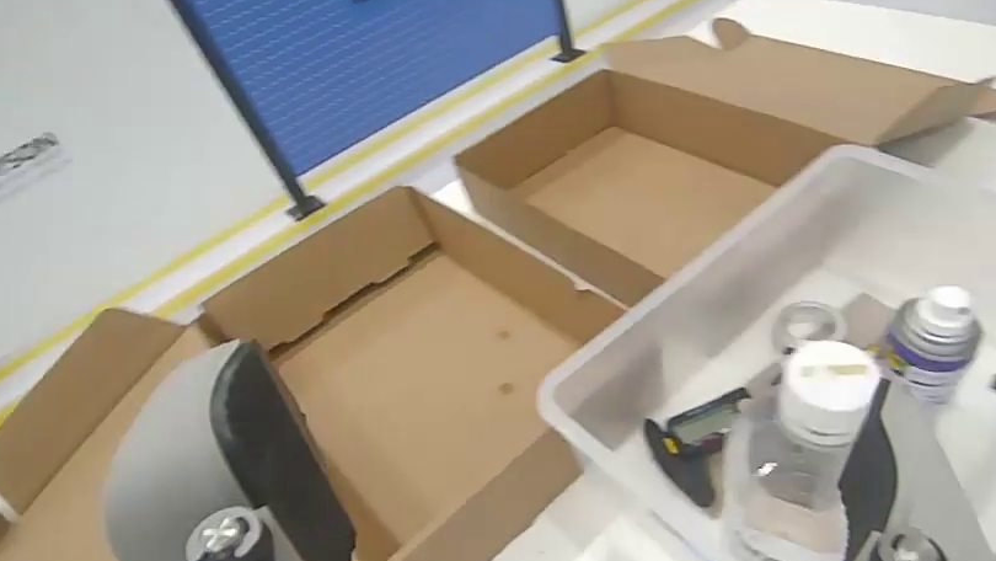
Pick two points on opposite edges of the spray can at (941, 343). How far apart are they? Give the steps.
Actual size ≈ 4.2 cm
Endpoints: (894, 316), (971, 361)
Size in the image = √((971 - 894)² + (361 - 316)²) = 89 px
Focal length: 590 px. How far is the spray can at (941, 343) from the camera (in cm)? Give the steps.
Distance from the camera = focal length × actual size / size in the image = 590 × 4.2 / 89 = 27.8 cm
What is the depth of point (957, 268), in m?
0.397
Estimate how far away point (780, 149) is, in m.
0.527
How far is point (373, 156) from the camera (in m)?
2.518
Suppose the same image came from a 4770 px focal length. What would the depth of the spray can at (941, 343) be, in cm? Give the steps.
Distance from the camera = focal length × actual size / size in the image = 4770 × 4.2 / 89 = 225.1 cm
